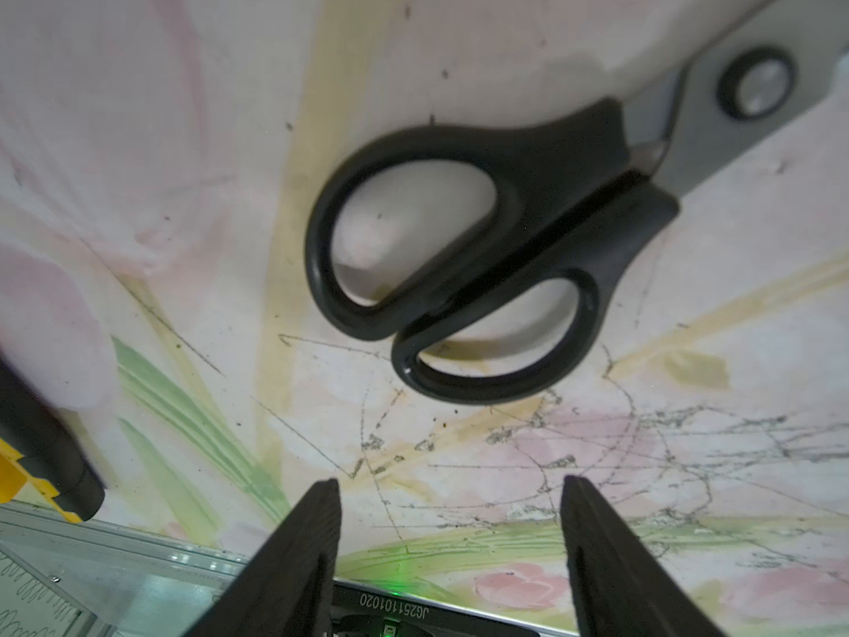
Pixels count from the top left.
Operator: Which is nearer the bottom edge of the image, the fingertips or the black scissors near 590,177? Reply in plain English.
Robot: The fingertips are nearer the bottom of the image than the black scissors near 590,177.
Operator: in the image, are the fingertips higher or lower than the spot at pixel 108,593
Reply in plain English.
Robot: The fingertips are higher in the image.
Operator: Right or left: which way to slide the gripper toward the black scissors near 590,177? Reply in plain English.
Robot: I'm going with right.
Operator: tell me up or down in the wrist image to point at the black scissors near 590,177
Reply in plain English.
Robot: It's up.
